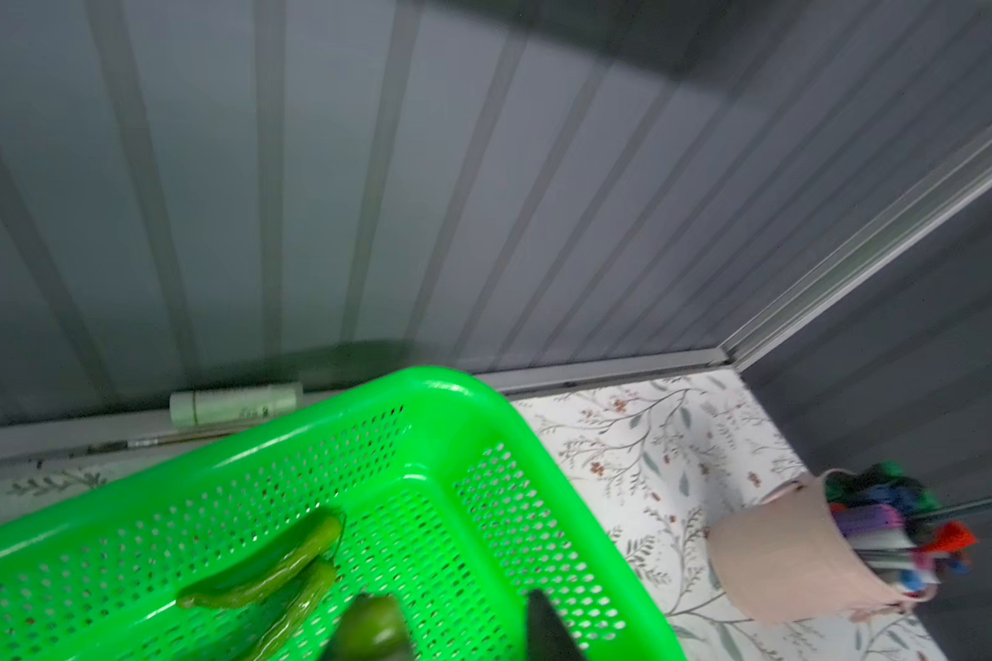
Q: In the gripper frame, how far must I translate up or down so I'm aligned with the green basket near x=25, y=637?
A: Go 0.111 m down.
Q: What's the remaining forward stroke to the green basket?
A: Still 0.065 m.
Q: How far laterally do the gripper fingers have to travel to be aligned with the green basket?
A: It's 0.204 m to the left.
